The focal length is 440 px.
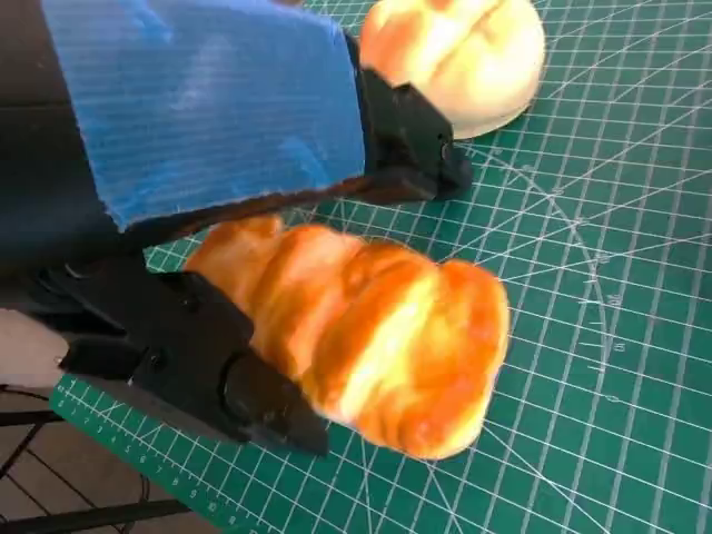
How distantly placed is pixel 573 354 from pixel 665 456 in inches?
1.38

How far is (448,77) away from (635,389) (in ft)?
0.40

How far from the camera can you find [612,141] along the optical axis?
167 mm

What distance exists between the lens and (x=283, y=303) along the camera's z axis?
0.13 m

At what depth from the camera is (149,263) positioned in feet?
0.72

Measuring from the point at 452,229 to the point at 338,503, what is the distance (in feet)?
0.35

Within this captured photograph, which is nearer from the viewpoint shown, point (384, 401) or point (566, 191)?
point (384, 401)

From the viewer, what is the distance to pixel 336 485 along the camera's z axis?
5.66 inches

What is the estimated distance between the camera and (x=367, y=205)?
0.628 ft

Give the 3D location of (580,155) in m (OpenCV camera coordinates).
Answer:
(0.088, -0.045, 0.169)

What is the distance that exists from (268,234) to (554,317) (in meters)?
0.10

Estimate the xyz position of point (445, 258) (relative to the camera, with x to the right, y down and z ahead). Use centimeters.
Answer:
(3.5, -0.4, 16.7)

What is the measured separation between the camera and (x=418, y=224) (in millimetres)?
179

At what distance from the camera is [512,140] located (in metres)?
0.18

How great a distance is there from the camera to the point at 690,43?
0.573 feet

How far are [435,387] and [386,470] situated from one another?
4.4 cm

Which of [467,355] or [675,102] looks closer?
[467,355]

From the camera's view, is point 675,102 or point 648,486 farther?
point 675,102

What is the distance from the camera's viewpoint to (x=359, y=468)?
14.4 cm

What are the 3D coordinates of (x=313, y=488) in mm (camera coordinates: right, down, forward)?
(-14, 73, 146)

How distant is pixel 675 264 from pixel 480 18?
111mm
